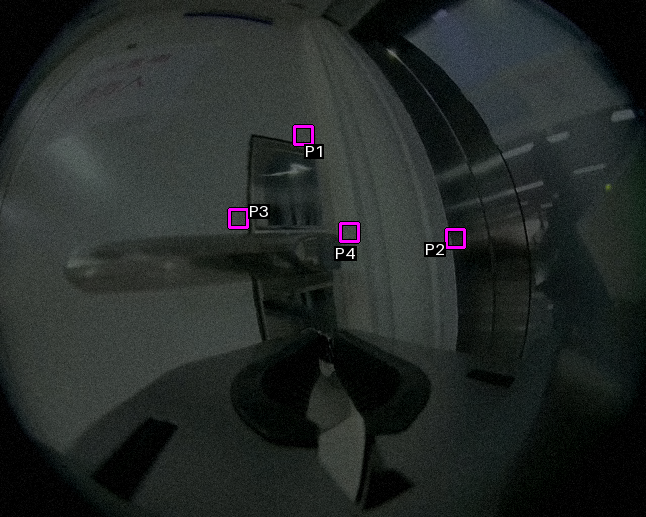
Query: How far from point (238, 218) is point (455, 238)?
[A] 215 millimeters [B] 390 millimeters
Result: B
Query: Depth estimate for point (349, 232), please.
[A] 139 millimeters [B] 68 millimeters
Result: A
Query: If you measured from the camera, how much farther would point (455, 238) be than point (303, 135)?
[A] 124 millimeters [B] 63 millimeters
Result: A
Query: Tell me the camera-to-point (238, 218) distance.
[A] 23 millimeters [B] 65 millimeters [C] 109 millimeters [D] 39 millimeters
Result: C
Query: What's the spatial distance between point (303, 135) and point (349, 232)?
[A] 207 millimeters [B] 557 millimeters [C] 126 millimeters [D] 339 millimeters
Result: C
